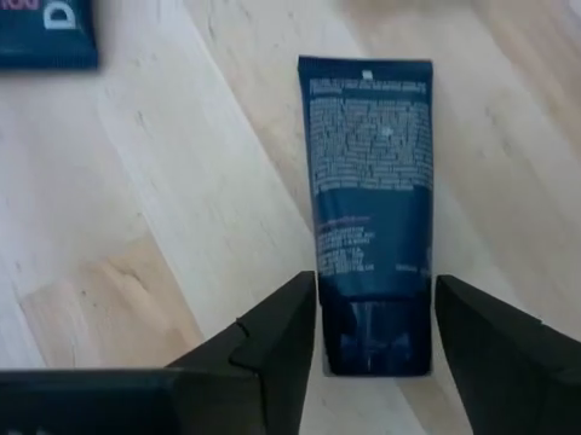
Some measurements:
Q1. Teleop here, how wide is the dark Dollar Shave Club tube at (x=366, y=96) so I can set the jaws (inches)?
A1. I'd estimate 1.3 in.

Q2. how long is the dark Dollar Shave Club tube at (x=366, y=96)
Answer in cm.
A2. I make the dark Dollar Shave Club tube at (x=366, y=96) about 9.2 cm.

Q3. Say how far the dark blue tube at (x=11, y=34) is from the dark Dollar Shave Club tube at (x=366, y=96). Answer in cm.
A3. Approximately 11.4 cm.

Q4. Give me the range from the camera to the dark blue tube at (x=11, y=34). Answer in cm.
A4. It's about 12.3 cm away.

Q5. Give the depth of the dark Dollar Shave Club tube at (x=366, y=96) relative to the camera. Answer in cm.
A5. Estimated at 11.8 cm.

